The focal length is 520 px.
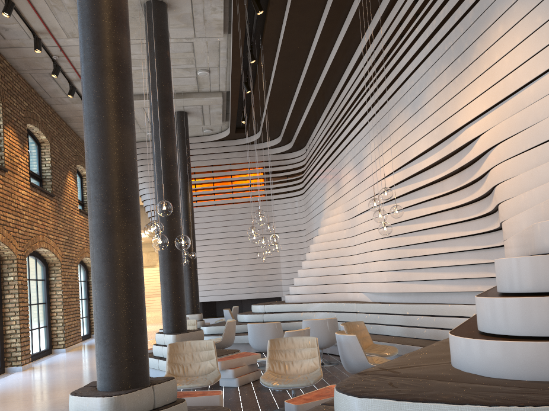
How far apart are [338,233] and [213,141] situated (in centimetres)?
731

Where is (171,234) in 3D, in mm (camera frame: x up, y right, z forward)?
(-459, -1602, 8103)

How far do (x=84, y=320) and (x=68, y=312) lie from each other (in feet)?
9.92

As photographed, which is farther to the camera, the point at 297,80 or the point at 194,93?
the point at 194,93

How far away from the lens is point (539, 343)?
7.01 ft

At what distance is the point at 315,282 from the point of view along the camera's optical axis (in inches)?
430

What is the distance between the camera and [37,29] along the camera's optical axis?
9.51 metres

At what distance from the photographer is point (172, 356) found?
5.92 metres

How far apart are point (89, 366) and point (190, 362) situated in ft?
15.6

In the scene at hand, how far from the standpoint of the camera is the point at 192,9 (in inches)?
355

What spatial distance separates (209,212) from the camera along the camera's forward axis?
1660cm

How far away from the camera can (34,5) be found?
8.77 meters

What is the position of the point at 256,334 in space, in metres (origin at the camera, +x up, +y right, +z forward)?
(-2.04, -0.29, 8.11)

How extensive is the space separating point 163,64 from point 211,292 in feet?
30.7

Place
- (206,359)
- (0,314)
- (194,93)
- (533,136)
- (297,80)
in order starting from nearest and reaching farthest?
(533,136)
(206,359)
(0,314)
(297,80)
(194,93)

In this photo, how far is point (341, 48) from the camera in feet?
31.3

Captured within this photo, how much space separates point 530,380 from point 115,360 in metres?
2.63

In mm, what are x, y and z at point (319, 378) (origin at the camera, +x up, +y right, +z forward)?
(-1740, 452, 5144)

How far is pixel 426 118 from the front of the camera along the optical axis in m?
6.51

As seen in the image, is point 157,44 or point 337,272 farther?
point 337,272

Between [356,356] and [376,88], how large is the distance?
4.58 m

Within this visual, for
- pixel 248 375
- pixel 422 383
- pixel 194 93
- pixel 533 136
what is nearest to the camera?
pixel 422 383

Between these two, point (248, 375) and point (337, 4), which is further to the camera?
point (337, 4)
